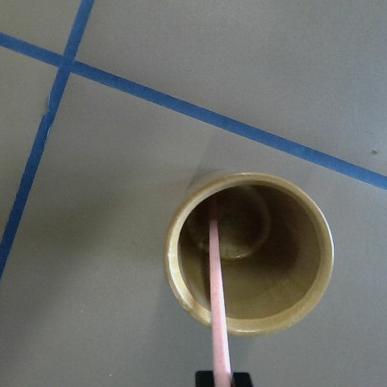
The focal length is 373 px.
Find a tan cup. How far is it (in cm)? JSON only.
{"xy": [289, 270], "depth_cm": 23.2}
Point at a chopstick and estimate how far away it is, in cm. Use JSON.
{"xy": [214, 274], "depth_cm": 20.6}
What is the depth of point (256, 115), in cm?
30.4
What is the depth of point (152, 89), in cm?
30.4
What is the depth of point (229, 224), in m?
0.294
